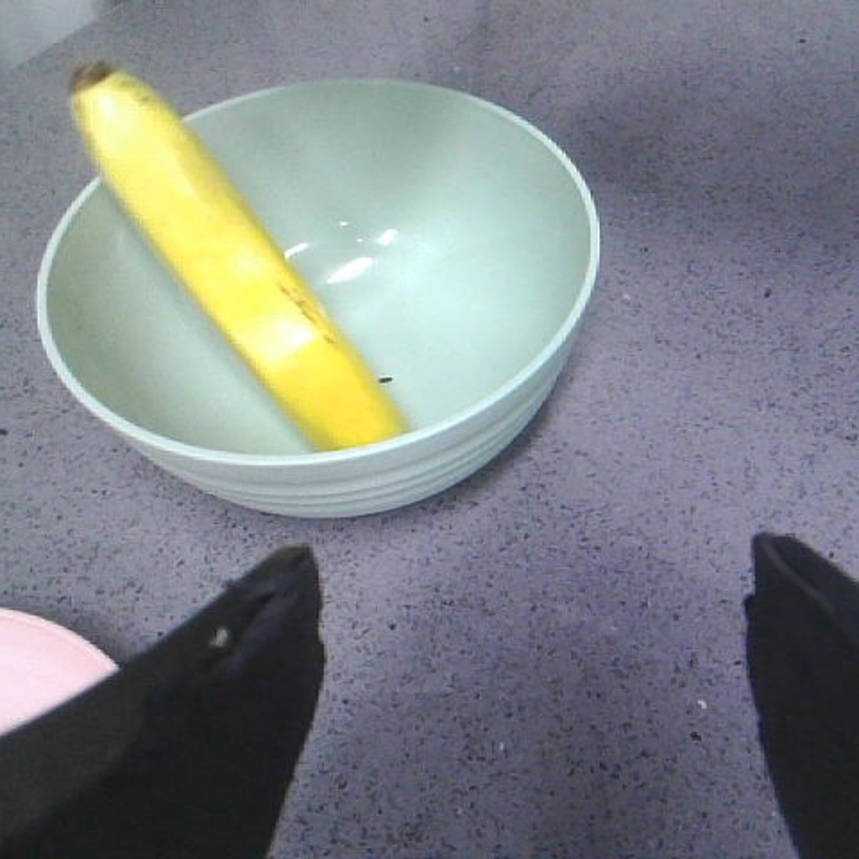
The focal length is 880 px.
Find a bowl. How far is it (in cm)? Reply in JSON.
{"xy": [439, 233], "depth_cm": 40.8}
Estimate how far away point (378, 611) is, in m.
0.328
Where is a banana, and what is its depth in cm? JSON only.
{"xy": [226, 253], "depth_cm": 30.4}
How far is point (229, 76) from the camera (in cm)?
54.3
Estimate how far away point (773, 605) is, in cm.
10.3
